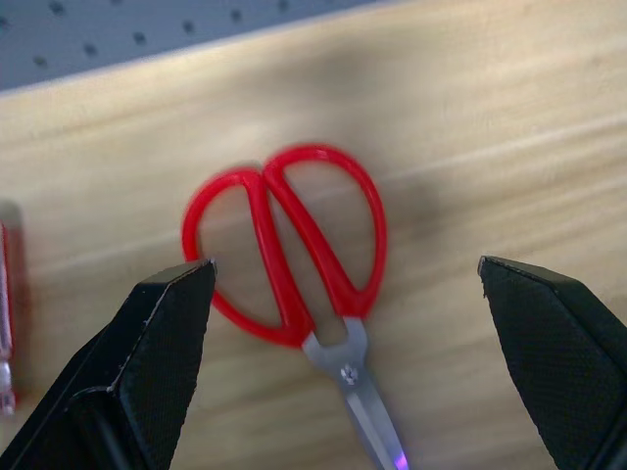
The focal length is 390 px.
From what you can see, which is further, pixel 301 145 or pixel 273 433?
pixel 301 145

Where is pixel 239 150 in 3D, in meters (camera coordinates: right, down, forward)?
(-0.032, -0.040, 0.175)

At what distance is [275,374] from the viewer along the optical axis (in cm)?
14.9

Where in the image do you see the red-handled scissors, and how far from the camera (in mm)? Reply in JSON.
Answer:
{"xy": [294, 244], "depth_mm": 163}

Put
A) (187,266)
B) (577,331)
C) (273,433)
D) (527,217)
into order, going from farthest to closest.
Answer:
(527,217)
(273,433)
(187,266)
(577,331)

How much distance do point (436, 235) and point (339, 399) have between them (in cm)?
7.9

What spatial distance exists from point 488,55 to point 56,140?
213mm

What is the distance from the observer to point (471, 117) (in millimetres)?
179

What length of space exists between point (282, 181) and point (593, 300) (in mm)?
121

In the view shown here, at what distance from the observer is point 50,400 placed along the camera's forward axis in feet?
0.187

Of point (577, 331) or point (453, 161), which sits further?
point (453, 161)

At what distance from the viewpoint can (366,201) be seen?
0.168 m

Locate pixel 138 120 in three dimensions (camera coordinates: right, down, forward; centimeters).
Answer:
(-8.1, -5.5, 18.0)

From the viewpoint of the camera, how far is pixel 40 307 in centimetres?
15.8

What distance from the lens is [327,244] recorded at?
161mm

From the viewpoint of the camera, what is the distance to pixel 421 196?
0.169 m

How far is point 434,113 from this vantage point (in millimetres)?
180

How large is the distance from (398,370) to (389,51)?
0.494 ft
